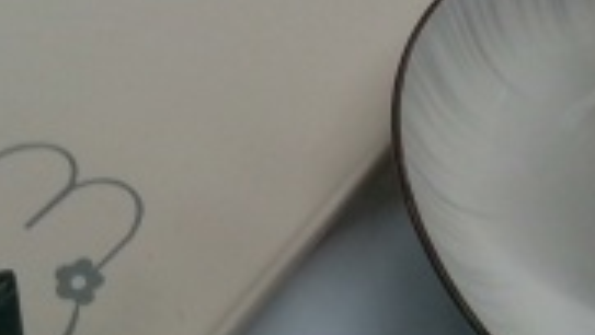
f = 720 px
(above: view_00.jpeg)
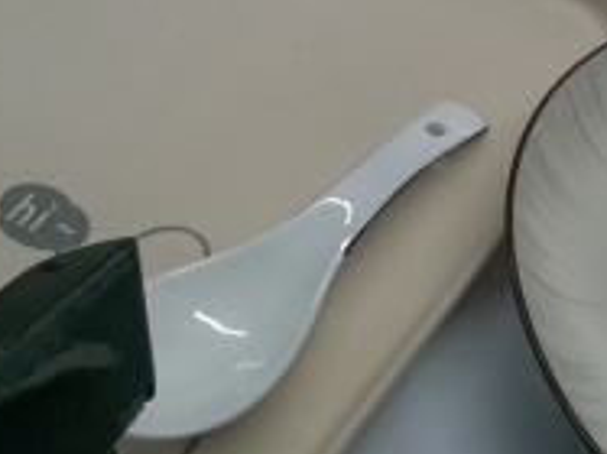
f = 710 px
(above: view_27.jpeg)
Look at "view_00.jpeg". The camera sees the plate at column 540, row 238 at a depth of 16.5 centimetres.
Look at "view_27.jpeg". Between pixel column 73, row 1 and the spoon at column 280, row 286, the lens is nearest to the spoon at column 280, row 286.
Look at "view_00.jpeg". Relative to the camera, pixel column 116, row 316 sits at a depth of 16.0 centimetres.
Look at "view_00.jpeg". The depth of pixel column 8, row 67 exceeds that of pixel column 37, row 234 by 4.0 centimetres.
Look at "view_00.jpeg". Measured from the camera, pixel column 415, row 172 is 15.2 centimetres away.
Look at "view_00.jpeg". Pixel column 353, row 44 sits 21.9 centimetres from the camera.
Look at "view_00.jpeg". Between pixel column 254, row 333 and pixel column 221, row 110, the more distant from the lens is pixel column 221, row 110.
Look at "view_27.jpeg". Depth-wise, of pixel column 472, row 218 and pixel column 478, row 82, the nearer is pixel column 472, row 218.
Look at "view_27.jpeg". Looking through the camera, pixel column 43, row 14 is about 27.3 centimetres away.
